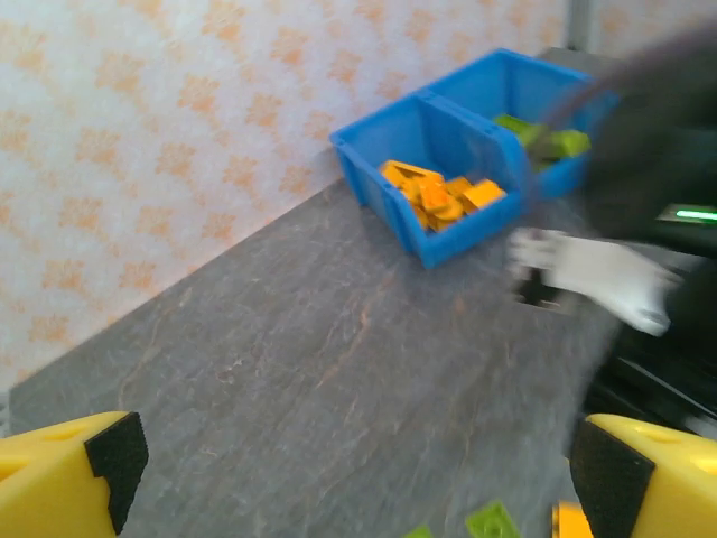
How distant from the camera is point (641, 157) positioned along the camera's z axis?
14.5cm

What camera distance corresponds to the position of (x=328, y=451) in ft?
1.427

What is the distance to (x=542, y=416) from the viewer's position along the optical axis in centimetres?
40.1

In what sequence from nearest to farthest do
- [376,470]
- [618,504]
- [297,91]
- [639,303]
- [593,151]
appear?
[618,504], [593,151], [639,303], [376,470], [297,91]

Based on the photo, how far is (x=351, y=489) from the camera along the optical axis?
1.329 feet

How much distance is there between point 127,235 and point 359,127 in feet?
1.202

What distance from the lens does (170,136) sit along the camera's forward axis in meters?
0.591

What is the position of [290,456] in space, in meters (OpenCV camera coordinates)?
(-0.063, 0.188, 0.442)

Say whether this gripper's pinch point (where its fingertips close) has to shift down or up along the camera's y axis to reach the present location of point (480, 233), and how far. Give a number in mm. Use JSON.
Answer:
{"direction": "up", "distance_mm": 78}

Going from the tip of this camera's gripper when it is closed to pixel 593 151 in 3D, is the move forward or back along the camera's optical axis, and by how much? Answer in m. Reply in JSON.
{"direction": "forward", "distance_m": 0.075}

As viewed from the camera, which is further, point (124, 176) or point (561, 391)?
point (124, 176)

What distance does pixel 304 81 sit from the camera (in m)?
0.646

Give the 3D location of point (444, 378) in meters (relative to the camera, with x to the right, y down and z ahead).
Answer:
(0.094, 0.111, 0.453)

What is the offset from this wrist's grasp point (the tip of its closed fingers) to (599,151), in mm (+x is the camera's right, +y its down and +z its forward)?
(92, -79, 72)

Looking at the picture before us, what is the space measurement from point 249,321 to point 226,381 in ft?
0.293

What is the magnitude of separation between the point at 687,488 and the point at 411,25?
75.3cm

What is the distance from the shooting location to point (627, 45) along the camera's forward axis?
2.633 feet

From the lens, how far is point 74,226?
58.6 cm

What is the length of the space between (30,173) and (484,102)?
0.641m

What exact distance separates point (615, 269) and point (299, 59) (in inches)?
21.37

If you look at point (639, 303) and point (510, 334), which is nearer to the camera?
point (639, 303)

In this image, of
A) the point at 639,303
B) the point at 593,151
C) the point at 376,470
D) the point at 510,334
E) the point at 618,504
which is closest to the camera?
the point at 618,504

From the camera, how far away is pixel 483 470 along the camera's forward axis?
384mm

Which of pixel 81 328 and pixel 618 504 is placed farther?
pixel 81 328

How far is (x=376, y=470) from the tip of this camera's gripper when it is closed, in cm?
35.1

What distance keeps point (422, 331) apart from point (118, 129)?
0.455 meters

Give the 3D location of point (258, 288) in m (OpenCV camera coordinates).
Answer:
(-0.134, 0.026, 0.623)
